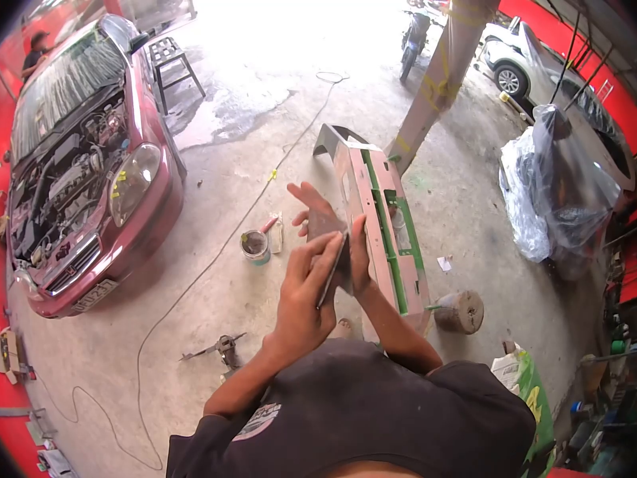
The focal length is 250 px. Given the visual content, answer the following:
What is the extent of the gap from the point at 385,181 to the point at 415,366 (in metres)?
0.892

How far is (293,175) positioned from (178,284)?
1195 millimetres

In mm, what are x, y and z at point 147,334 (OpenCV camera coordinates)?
(-1214, 669, 1329)

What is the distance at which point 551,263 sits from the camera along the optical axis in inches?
91.59

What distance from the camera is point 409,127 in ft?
3.338

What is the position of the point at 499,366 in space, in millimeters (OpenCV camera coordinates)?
(972, 676, 913)

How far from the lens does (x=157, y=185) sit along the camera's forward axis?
3.629 feet

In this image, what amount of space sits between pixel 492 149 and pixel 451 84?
9.775 ft

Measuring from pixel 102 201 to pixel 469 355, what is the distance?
2552mm

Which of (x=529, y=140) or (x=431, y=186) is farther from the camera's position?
(x=529, y=140)

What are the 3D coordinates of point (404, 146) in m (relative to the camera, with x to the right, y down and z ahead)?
(0.440, -0.475, 1.139)

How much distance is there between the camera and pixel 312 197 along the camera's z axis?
13.54 inches

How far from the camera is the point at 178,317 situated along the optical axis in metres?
1.420

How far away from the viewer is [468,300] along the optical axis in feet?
4.428

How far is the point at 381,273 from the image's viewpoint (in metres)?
0.913

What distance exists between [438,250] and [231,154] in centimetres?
186.6

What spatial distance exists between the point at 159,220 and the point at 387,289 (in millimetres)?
1243

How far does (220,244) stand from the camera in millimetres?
1651

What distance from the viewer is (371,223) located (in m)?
0.995
